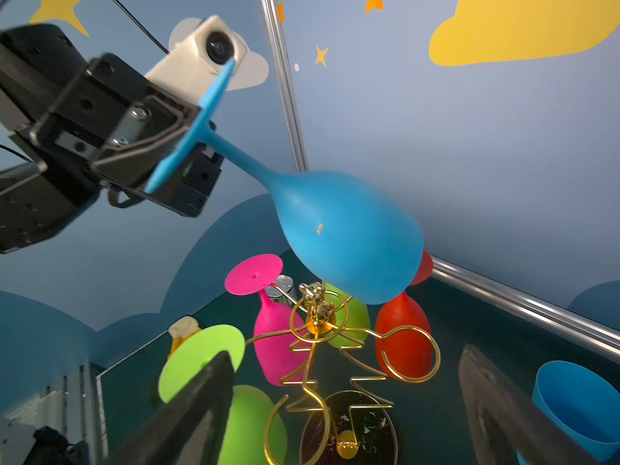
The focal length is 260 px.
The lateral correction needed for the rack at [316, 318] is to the left.
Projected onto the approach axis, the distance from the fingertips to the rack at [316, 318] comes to 14 cm.
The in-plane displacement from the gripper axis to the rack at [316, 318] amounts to 2 cm left and 14 cm down.
